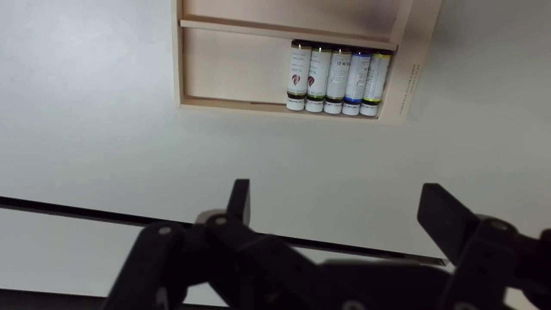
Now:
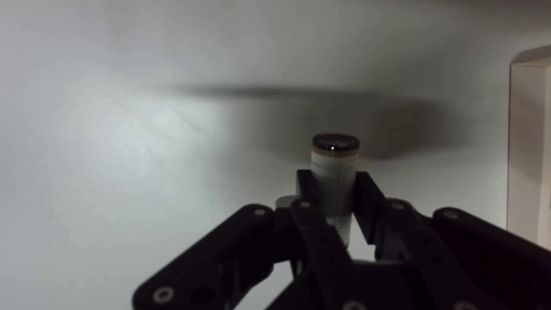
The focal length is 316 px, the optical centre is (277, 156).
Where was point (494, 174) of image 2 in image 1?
[161, 19]
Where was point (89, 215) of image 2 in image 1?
out of view
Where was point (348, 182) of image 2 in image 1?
moved
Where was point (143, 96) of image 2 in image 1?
out of view
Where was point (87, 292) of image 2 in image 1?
out of view
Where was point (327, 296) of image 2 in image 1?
on the gripper
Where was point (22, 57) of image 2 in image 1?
out of view
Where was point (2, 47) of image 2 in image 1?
out of view
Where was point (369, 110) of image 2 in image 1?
out of view
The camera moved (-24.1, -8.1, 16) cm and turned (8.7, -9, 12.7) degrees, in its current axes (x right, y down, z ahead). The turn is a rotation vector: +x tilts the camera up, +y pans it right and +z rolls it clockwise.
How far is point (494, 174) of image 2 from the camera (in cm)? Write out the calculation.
Same point in image 1: (161, 19)
Lens distortion: small
With the camera's turn undone = (161, 19) rotated by (-8.7, 9, -12.7) degrees = (199, 98)
Parallax in x = 199 - 494 = -295 px
Pixels from centre = 199 - 277 = -78 px
Depth = (focal length × move right - pixels from centre × move ahead) / parallax = (316 × (-24.1) - (-78) × 16) / (-295) = (-7615.6 - (-1248)) / (-295) = -6367.6 / (-295) = 21.6 cm
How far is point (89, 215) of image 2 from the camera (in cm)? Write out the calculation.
Same point in image 1: out of view, so can't triangulate
Depth by eye ≈ 20.1 cm
